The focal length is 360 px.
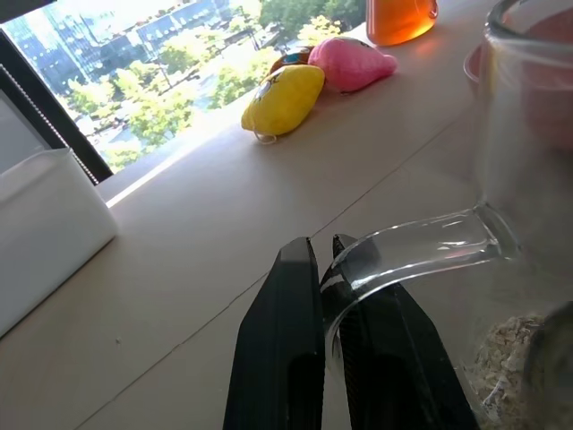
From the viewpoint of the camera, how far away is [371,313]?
0.067 metres

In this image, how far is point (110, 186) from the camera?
19.51 inches

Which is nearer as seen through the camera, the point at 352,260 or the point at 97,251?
the point at 352,260

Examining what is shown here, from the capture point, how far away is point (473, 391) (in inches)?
4.59

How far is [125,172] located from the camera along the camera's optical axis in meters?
0.527

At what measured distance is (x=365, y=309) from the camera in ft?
0.224

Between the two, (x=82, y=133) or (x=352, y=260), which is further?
(x=82, y=133)

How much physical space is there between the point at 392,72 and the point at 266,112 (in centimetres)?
15.1

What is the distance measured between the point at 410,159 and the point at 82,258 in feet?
0.953

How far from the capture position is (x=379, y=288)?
72 millimetres

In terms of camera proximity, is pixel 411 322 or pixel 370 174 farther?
pixel 370 174

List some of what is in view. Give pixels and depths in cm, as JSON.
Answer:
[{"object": "oatmeal", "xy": [510, 357], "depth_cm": 11.8}]

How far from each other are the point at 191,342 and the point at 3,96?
0.669 meters

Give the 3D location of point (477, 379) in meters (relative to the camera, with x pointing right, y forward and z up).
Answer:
(0.062, 0.119, -0.055)

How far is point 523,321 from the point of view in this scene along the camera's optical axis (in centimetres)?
12.3

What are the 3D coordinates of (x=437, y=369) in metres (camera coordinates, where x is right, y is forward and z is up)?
(0.025, 0.060, -0.026)

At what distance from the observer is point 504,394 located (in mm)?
112

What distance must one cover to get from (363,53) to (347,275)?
1.216ft
